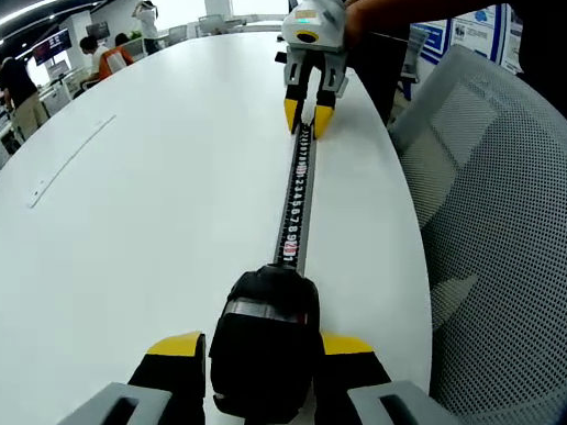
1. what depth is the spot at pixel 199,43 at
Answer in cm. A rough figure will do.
Approximately 107 cm.
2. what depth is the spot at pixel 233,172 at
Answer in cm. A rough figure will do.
Approximately 27 cm.
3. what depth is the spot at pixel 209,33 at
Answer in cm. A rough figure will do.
Approximately 288 cm.
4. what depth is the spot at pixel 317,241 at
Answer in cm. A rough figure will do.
Approximately 21 cm.
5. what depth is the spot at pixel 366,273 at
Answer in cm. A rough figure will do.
Approximately 19 cm.
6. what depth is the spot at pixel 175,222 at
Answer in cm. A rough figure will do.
Approximately 22 cm.
